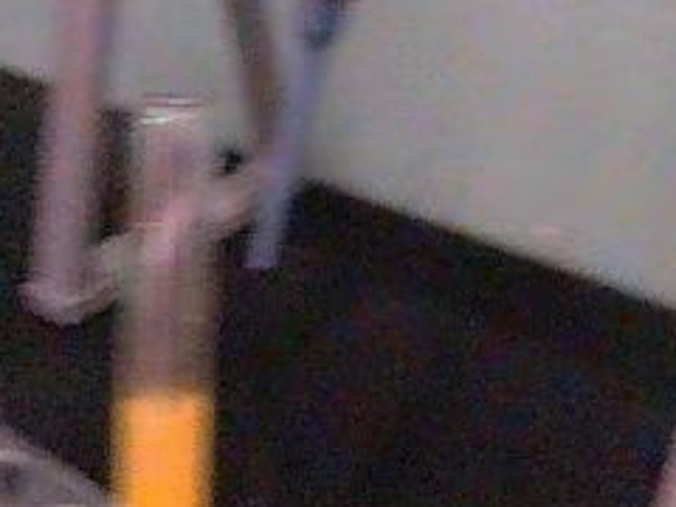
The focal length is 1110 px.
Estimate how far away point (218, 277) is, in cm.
51.2
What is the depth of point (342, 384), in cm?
44.7
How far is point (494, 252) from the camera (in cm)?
54.1
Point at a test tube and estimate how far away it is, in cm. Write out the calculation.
Pixel: (164, 308)
Edges: (116, 387), (209, 387)
Size in pixels = 209 − 116 = 93 px
Real size ≈ 2.1 cm
Depth = focal length × real size / size in pixels = 1110 × 2.1 / 93 = 25.1 cm
